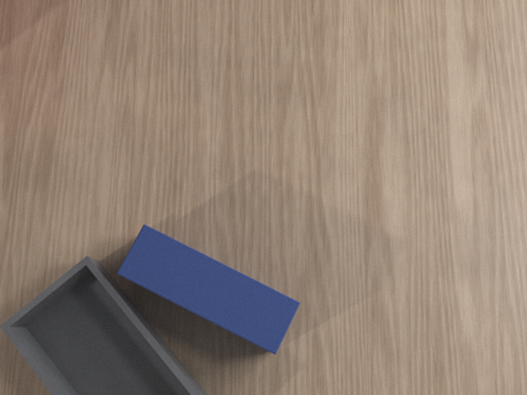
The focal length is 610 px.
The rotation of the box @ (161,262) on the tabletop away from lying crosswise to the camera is 26°.
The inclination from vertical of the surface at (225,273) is 90°.
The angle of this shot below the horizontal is 78°.
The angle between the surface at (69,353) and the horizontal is 0°.
